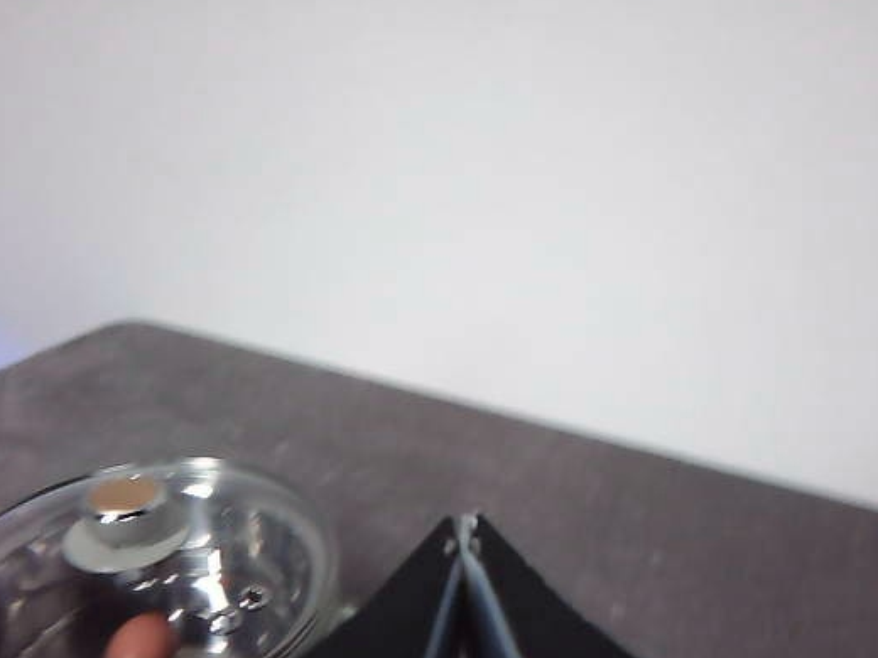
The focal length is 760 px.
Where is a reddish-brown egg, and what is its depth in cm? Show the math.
Position in the image: (135, 648)
Edges: (107, 647), (176, 647)
Apparent size = 176 − 107 = 69 px
True size ≈ 4.1 cm
Depth = focal length × true size ÷ apparent size = 760 × 4.1 ÷ 69 = 45.2 cm
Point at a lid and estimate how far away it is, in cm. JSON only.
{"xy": [232, 571], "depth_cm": 54.9}
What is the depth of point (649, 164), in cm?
74.8
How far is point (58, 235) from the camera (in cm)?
109.6
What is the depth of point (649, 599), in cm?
65.8
